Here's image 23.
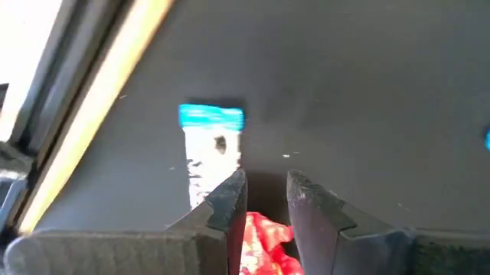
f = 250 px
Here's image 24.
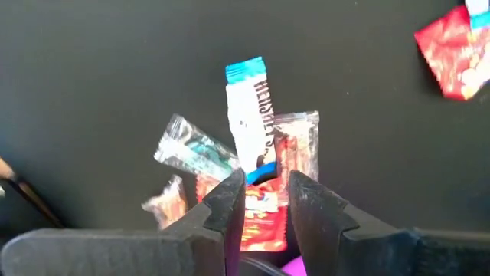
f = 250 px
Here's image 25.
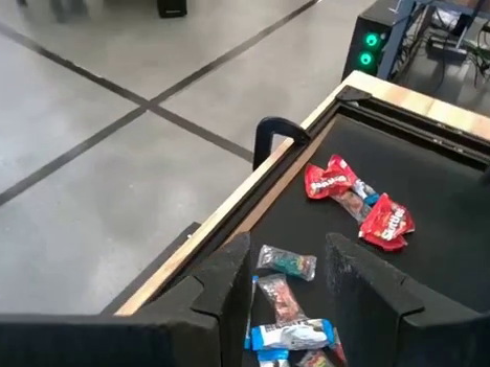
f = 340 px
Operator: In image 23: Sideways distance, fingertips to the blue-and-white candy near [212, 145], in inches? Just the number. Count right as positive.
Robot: -1.1
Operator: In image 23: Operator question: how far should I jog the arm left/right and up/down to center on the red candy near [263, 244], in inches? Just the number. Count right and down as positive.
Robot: 0.0, 1.8
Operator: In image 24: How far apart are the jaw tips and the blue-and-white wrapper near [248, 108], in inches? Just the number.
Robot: 3.3
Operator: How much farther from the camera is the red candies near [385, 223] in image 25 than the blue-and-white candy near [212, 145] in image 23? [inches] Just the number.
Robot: 13.9
